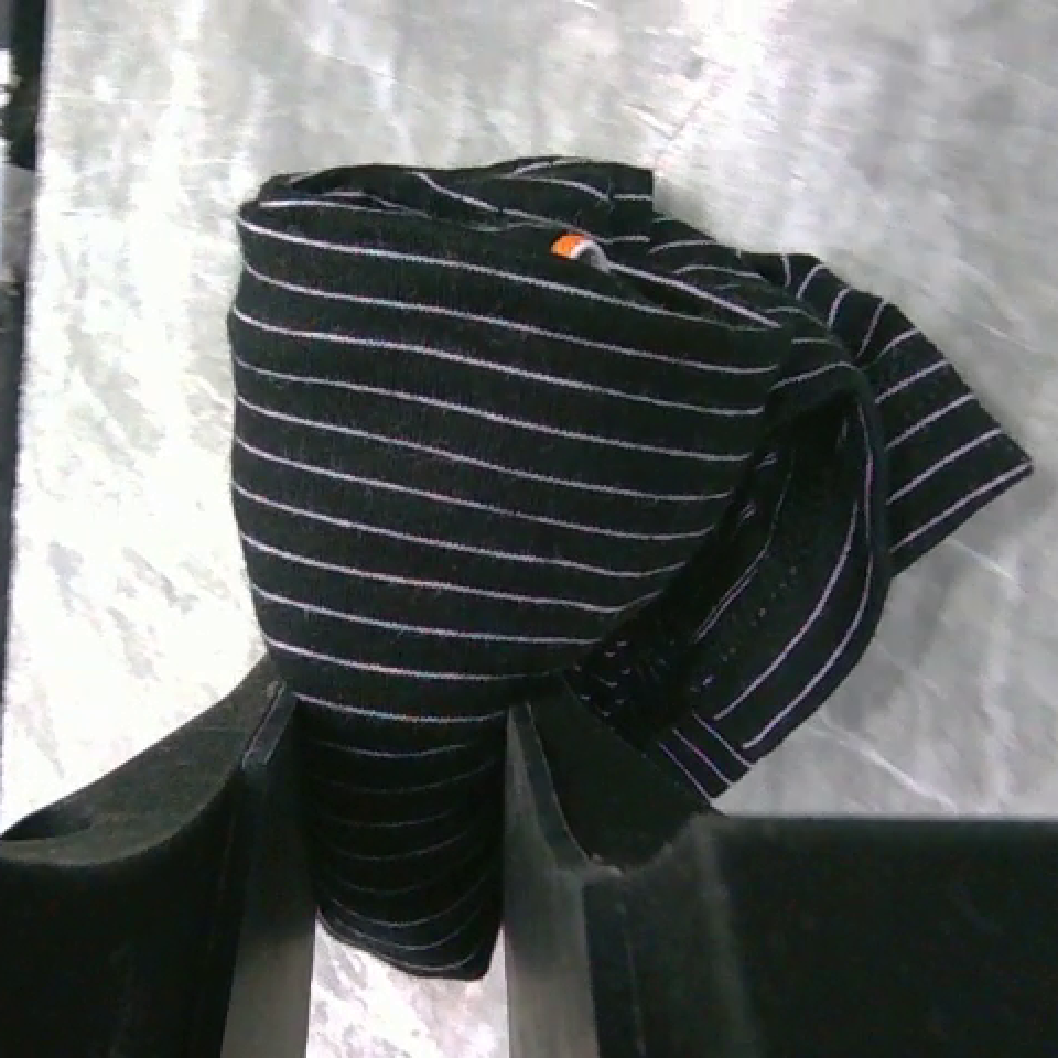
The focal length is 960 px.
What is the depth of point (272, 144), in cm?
16.2
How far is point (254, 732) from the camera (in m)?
0.10
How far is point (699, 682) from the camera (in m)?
0.12
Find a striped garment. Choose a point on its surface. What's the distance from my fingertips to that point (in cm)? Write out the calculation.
Where the fingertips would meet: at (423, 645), depth ~ 14.9 cm
Striped garment: at (616, 446), depth ~ 10.2 cm
Ahead = object depth - fingertip depth = 10.2 - 14.9 = -4.7 cm
Right of the fingertips ~ 2.2 cm
Down from the fingertips ~ -2.7 cm
Straight-line distance = sqrt(ahead**2 + right**2 + down**2) = sqrt((-4.7)**2 + 2.2**2 + (-2.7)**2) = 5.8 cm
